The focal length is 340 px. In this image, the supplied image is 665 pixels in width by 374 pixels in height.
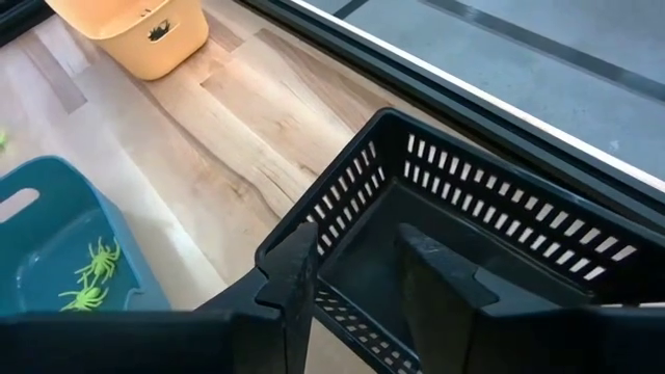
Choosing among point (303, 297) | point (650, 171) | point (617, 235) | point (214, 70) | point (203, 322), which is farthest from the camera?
point (650, 171)

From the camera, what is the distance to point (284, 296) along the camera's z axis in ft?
0.205

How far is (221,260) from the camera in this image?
22.4 centimetres

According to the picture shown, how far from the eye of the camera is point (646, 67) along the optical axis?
120.1 centimetres

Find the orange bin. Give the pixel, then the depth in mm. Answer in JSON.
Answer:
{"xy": [135, 30], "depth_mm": 278}

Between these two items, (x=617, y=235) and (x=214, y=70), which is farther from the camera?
(x=214, y=70)

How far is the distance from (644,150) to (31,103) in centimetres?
149.0

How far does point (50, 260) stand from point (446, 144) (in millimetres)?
284

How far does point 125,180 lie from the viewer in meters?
0.274

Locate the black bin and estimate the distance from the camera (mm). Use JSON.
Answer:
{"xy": [488, 249], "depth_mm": 195}

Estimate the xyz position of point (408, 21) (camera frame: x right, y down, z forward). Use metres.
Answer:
(0.361, -0.749, 1.544)

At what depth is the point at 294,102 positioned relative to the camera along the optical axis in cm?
28.1

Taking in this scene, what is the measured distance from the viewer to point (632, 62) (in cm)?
122.2

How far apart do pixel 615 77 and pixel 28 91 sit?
1624 millimetres

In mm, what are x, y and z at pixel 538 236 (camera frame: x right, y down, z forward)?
(109, 27, 175)

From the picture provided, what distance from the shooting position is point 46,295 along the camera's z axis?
0.231 meters

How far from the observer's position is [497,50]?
53.76 inches

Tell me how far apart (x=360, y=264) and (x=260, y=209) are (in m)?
0.082

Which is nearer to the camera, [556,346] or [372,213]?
[556,346]
